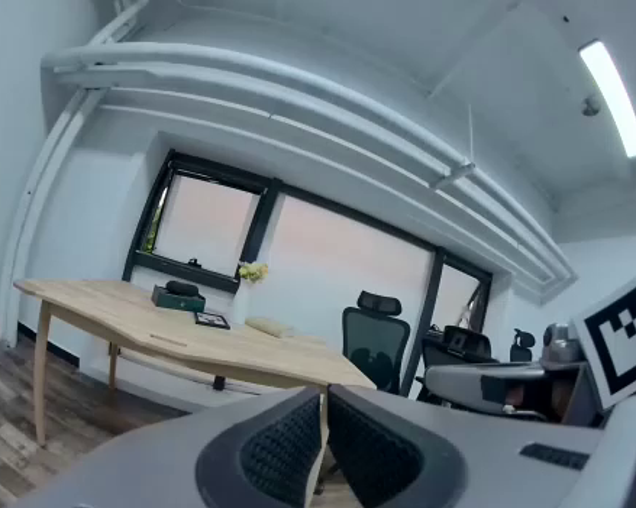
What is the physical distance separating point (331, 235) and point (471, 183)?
3.899 ft

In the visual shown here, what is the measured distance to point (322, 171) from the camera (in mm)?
1550

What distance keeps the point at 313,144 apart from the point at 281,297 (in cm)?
115.0

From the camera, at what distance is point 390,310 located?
1545 mm

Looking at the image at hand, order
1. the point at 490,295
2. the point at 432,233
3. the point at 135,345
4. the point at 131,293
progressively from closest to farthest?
the point at 135,345 < the point at 131,293 < the point at 432,233 < the point at 490,295

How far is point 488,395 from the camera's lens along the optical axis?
116 mm

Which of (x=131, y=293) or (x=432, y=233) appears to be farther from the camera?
(x=432, y=233)

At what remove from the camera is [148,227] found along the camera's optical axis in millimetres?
1462

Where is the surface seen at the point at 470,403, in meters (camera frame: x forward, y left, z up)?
(0.123, -0.118, -0.112)

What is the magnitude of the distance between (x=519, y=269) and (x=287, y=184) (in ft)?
8.76

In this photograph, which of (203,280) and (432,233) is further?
(432,233)

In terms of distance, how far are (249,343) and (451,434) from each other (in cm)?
83.3

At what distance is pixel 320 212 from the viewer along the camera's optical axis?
1843 millimetres

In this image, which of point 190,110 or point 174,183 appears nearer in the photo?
point 190,110

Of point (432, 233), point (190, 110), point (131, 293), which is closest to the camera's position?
point (131, 293)

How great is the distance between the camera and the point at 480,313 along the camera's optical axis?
216.1 cm

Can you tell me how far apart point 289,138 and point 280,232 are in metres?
0.70

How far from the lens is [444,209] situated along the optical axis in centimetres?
172.2

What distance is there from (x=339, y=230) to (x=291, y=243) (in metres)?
0.42

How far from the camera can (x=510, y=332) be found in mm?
1887

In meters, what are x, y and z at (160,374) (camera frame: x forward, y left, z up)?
(1.248, 1.167, -0.839)

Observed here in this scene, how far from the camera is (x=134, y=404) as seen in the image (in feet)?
3.21

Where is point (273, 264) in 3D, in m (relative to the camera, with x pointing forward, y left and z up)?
(1.693, 0.351, -0.076)
